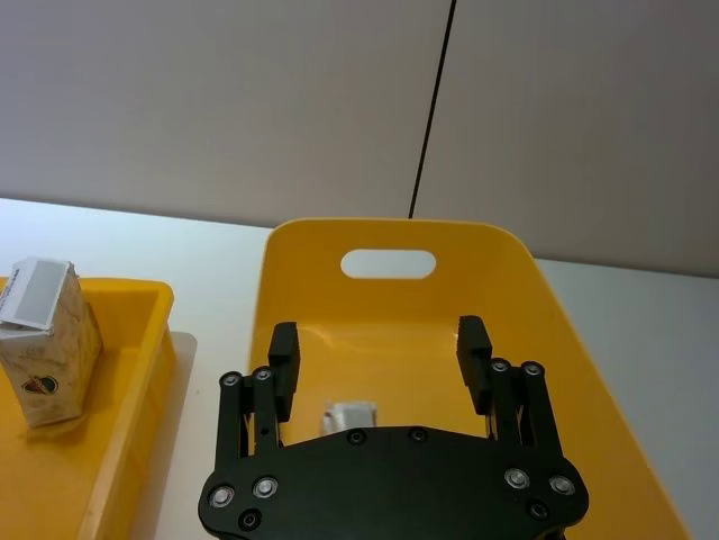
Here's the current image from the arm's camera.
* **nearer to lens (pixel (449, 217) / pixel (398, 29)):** Pixel (398, 29).
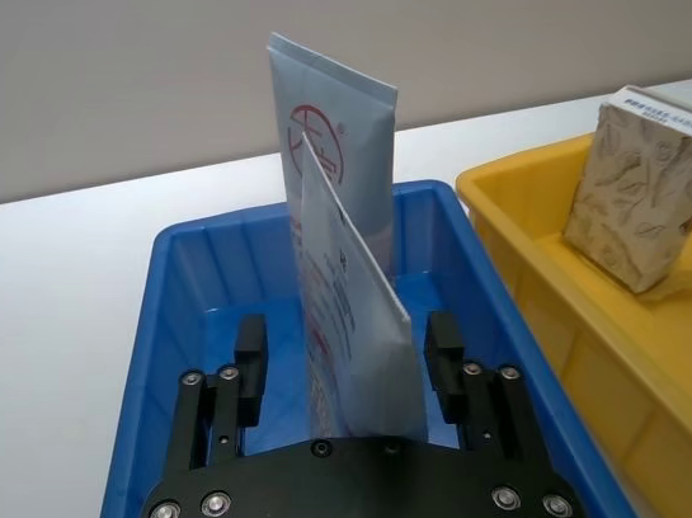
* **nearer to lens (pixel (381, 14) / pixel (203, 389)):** Pixel (203, 389).
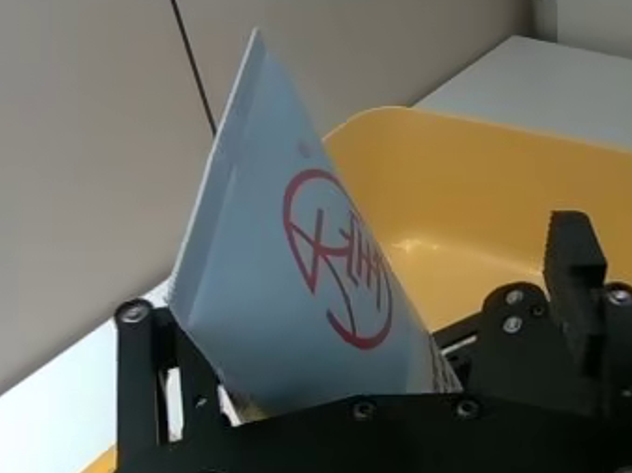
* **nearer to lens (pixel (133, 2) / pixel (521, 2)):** Pixel (133, 2).
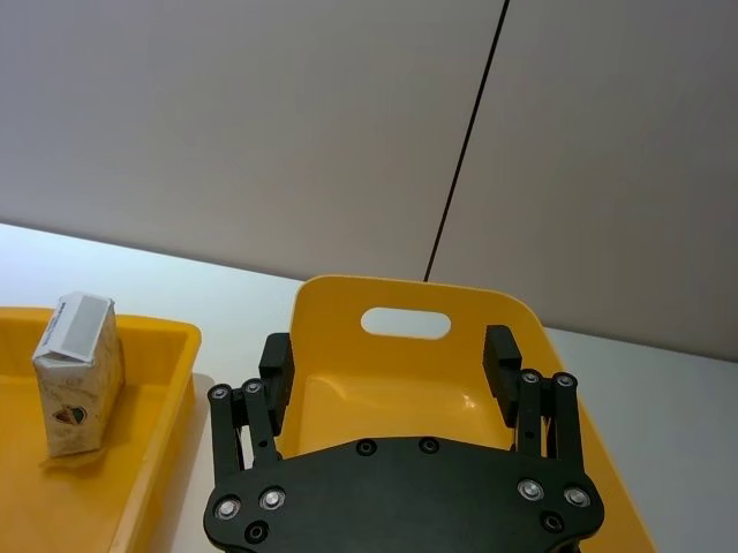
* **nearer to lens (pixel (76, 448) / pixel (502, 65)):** Pixel (76, 448).
